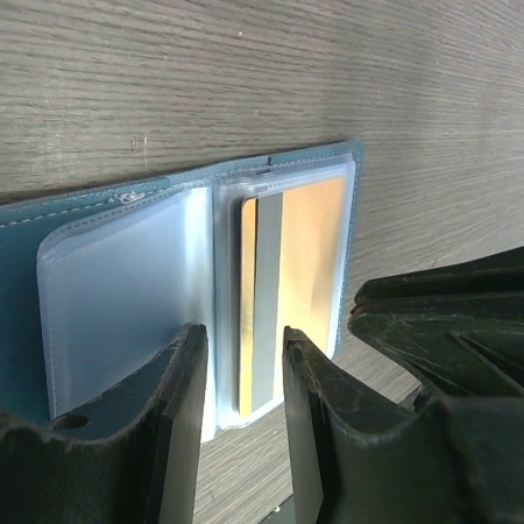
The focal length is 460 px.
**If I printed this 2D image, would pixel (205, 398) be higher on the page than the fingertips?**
no

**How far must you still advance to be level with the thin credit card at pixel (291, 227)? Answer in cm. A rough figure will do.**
4 centimetres

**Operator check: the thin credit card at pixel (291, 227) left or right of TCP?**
right

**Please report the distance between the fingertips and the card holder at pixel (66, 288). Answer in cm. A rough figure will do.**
6 centimetres

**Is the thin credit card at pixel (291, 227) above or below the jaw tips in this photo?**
above

